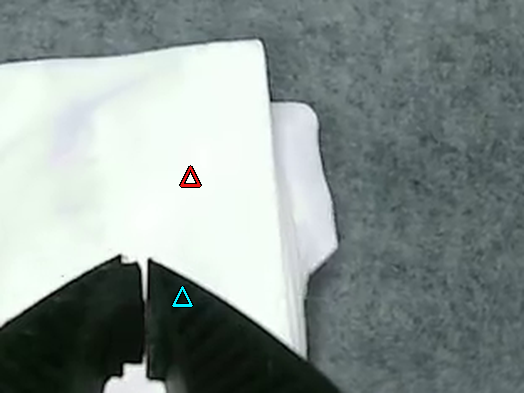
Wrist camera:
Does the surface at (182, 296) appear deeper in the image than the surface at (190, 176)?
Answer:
No.
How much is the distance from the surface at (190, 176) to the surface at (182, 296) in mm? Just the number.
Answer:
132
